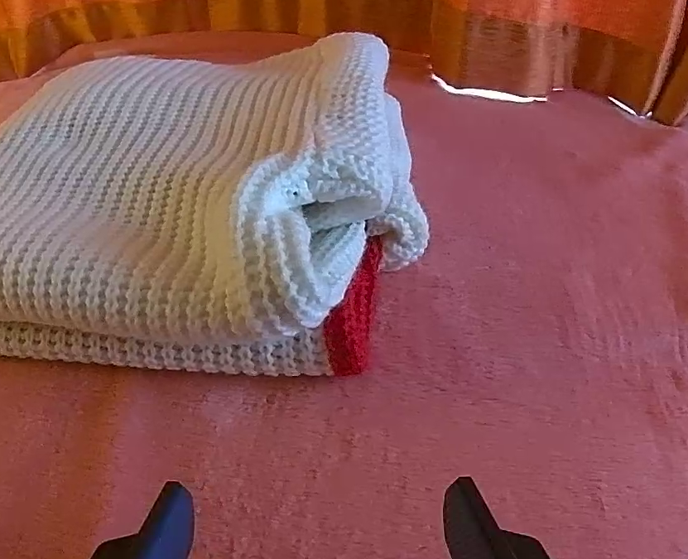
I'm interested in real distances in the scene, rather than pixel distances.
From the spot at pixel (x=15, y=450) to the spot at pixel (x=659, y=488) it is 24 cm.
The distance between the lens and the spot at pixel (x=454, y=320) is 22 cm.
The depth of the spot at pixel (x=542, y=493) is 16 cm.
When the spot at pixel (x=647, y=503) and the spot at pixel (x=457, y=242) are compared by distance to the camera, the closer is the spot at pixel (x=647, y=503).
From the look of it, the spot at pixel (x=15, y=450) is 15 cm from the camera.
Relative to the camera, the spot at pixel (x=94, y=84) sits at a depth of 25 cm.
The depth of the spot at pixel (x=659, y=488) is 16 cm.
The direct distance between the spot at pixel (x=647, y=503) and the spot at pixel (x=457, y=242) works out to 16 cm.
